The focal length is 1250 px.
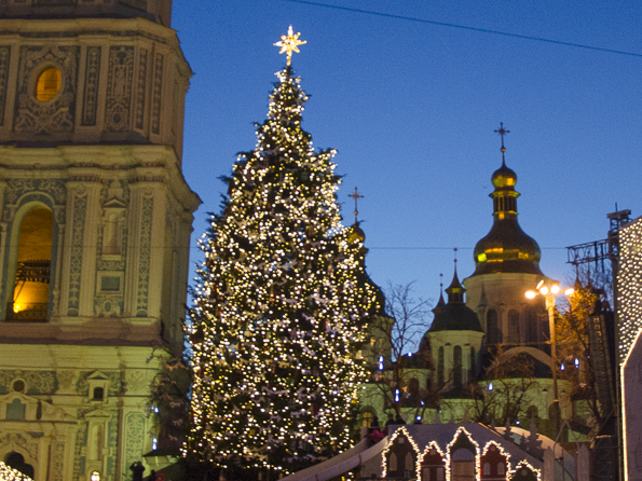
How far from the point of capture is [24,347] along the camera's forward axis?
4070 cm

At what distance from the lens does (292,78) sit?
33040mm

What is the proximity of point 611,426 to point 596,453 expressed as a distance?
2.36 ft

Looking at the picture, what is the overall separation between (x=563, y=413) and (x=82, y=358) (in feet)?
82.6

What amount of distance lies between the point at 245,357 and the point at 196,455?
2.83 m

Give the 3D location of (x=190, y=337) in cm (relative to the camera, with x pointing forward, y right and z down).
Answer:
(3177, -328, 241)

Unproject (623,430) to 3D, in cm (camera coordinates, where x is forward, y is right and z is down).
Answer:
(2774, 671, 422)

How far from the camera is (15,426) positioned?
133 feet

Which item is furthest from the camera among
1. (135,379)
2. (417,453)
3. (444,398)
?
(444,398)

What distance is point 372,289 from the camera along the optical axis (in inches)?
1238

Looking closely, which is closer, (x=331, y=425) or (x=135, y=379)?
(x=331, y=425)

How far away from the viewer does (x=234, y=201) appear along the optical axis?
103ft

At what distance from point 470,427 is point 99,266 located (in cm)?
1852

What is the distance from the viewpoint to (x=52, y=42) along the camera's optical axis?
43.0 meters

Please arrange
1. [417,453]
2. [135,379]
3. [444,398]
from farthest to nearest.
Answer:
[444,398], [135,379], [417,453]

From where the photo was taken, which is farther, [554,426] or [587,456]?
[554,426]

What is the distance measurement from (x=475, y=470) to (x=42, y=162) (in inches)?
842

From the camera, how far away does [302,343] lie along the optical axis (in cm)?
3012

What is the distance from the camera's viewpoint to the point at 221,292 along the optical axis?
102 feet

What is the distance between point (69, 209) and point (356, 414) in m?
15.1

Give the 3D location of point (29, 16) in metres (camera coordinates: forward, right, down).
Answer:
(43.15, -10.07, -7.76)

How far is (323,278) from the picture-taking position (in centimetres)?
3044
